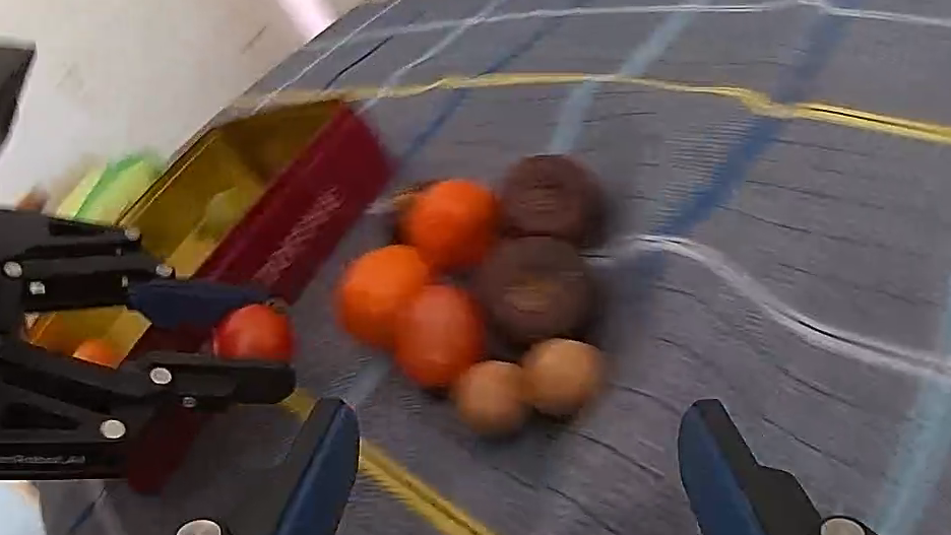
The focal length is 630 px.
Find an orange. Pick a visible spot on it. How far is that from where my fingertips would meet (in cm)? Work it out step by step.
Where the fingertips would meet: at (519, 420), depth ≈ 12.9 cm
Orange: at (374, 289), depth ≈ 22.2 cm
Forward = object depth - fingertip depth = 22.2 - 12.9 = 9.3 cm
Right of the fingertips ≈ -5.2 cm
Down from the fingertips ≈ -2.1 cm
Straight-line distance = sqrt(forward^2 + right^2 + down^2) = sqrt(9.3^2 + (-5.2)^2 + (-2.1)^2) = 10.9 cm
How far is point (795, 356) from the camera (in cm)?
16.8
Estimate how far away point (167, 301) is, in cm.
20.9
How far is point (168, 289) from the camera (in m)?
0.207
